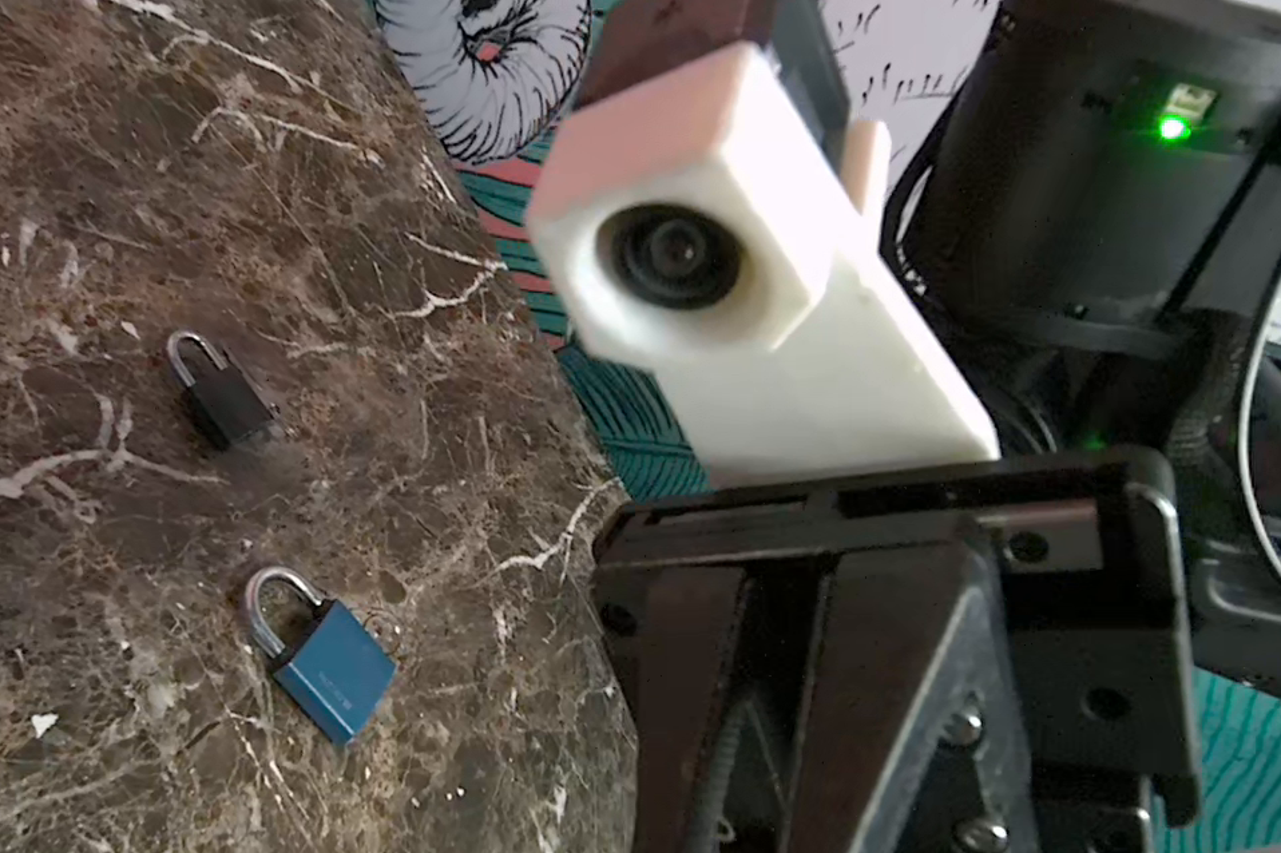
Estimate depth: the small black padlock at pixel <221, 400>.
~15.1 inches.
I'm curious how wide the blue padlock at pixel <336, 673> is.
~1.6 inches.
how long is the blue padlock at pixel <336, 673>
~2.8 inches.
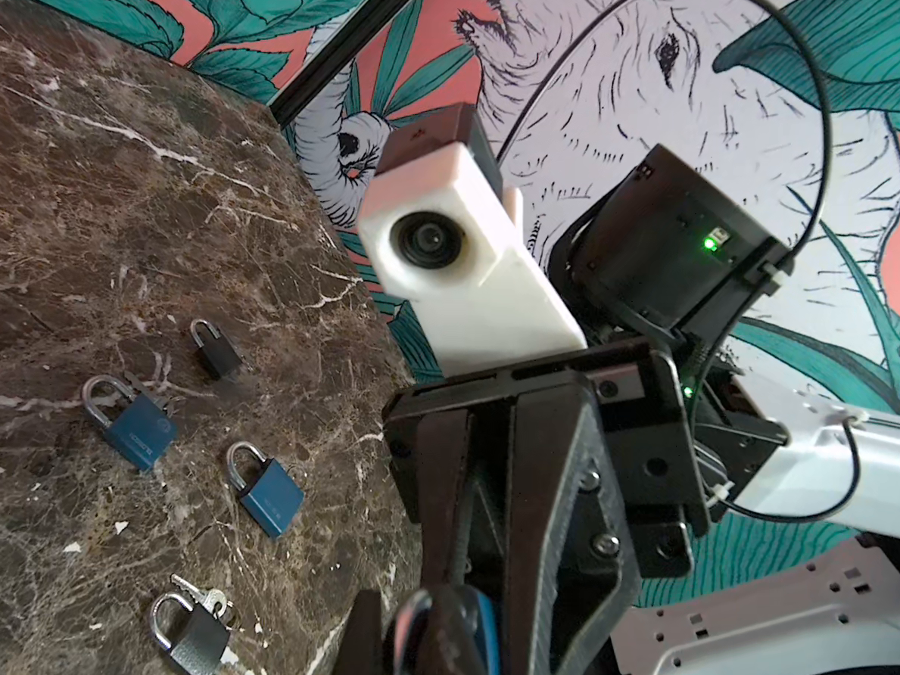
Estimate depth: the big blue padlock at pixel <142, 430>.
~13.0 inches.
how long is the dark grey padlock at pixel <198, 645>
~2.0 inches.
